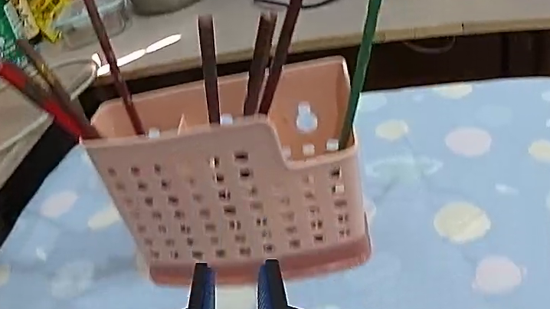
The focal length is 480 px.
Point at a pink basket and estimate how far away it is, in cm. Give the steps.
Position in the image: (250, 191)
Opposite edges: (115, 204), (357, 159)
Apparent span = sqrt((357 - 115)^2 + (204 - 159)^2) = 246 px
Physical span ≈ 17.9 cm
Depth = focal length * physical span / apparent span = 480 * 17.9 / 246 = 34.9 cm
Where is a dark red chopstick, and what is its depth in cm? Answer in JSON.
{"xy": [122, 91], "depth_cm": 35.1}
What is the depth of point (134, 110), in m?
0.356
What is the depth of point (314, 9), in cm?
74.5
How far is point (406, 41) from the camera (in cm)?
71.0
